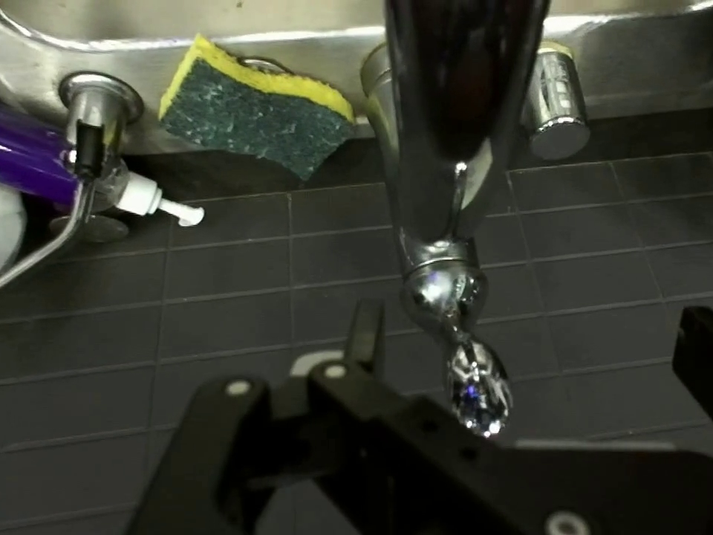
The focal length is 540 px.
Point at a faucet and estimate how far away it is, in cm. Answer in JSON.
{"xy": [98, 101], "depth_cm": 34.6}
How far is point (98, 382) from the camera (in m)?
0.405
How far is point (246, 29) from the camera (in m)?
0.334
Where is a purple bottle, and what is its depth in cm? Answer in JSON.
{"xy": [12, 149], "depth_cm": 33.9}
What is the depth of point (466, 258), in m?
0.299
